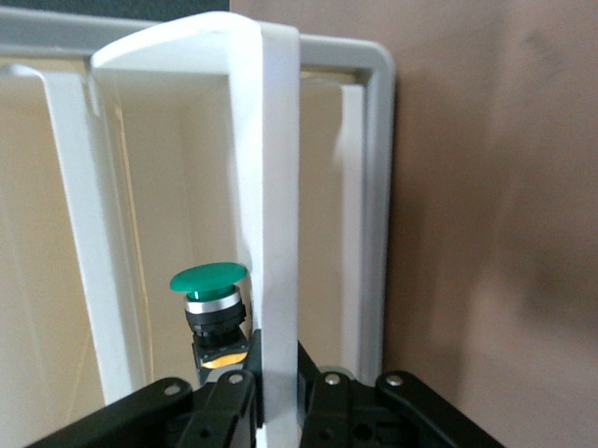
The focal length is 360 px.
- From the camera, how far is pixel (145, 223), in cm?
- 26.5 cm
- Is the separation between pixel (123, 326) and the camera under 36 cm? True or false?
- true
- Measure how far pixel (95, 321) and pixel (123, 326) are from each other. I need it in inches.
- 0.5 in
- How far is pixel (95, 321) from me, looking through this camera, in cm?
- 16.1 cm
